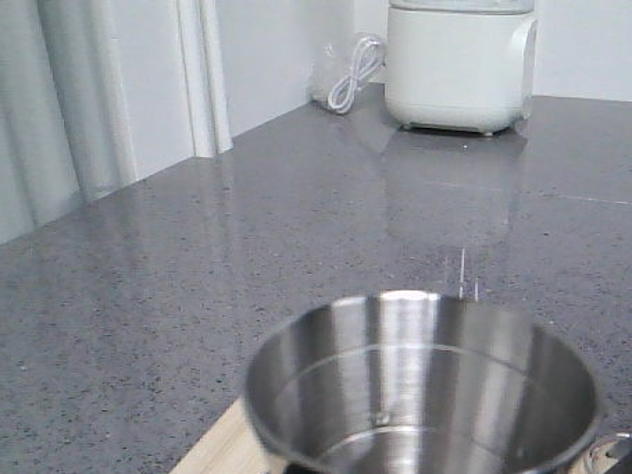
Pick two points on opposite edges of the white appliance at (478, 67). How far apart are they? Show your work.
Physical span ≈ 21.0 cm
Edge pixels: (386, 67), (532, 67)
Apparent span = 532 - 386 = 146 px
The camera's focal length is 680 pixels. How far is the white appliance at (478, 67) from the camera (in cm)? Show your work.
Distance from the camera = focal length · physical span / apparent span = 680 · 21.0 / 146 = 97.8 cm
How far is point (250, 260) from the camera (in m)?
0.582
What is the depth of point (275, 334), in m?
0.099
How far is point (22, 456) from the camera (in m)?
0.352
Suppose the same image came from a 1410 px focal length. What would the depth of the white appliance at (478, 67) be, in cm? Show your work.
Distance from the camera = focal length · physical span / apparent span = 1410 · 21.0 / 146 = 202.8 cm
